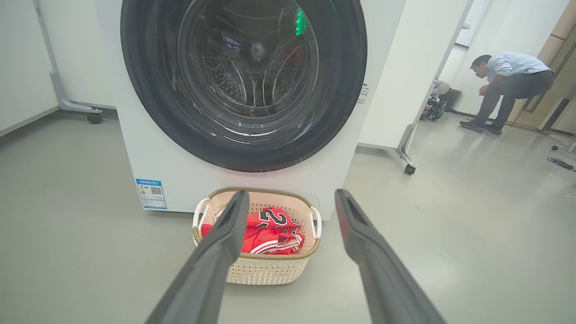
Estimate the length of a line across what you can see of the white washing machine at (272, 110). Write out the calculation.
Actual span ≈ 60.2 cm
Edge pixels: (117, 110), (367, 110)
Span in pixels = 367 − 117 = 250 px
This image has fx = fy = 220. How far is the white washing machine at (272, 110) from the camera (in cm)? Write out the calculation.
Depth = focal length × actual span / span in pixels = 220 × 60.2 / 250 = 53.0 cm
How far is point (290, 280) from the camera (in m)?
0.559
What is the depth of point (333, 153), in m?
0.630
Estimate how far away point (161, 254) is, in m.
0.544
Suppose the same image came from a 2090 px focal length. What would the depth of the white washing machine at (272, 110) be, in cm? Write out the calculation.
Depth = focal length × actual span / span in pixels = 2090 × 60.2 / 250 = 503.3 cm
